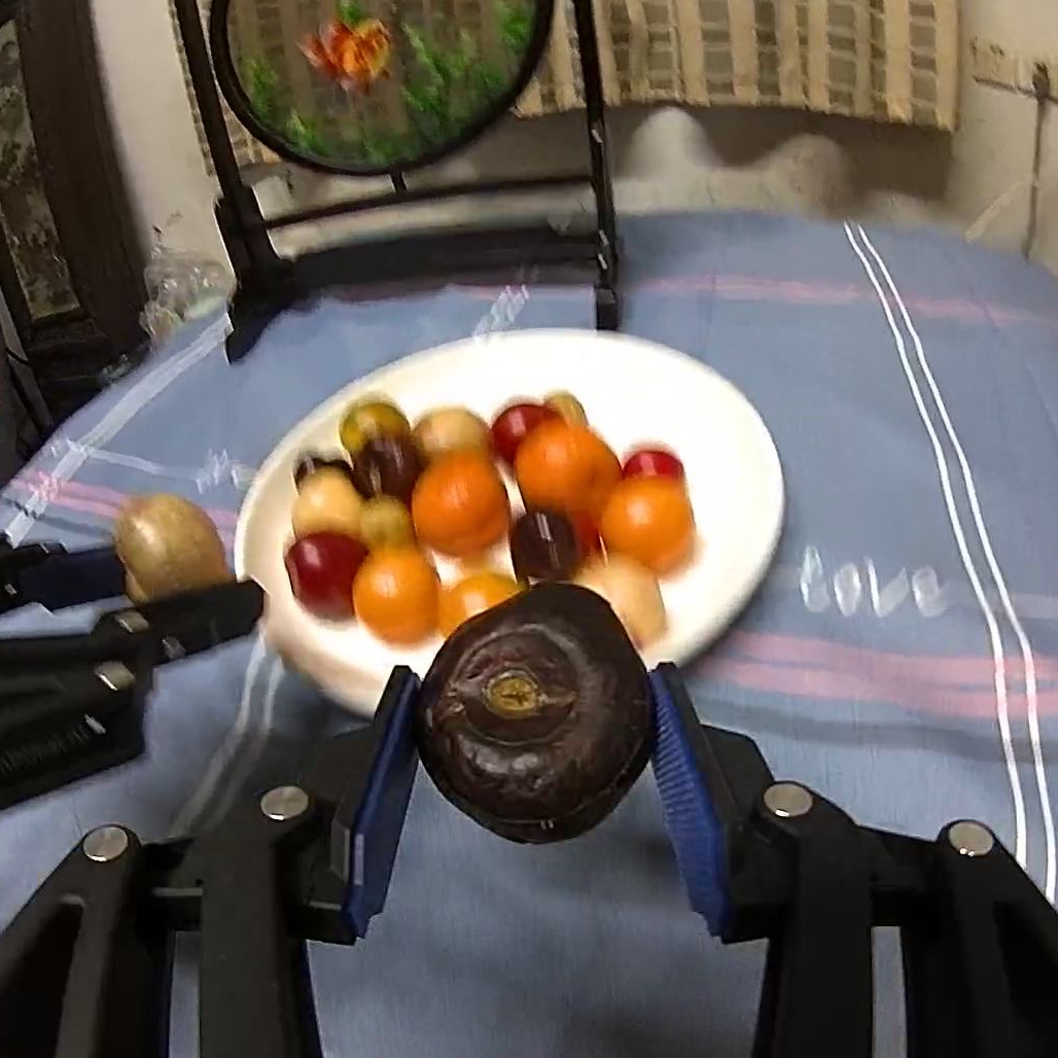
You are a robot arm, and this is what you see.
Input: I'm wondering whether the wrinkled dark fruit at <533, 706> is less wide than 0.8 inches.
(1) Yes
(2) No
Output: 2
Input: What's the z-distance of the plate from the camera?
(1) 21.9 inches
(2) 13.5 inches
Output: 2
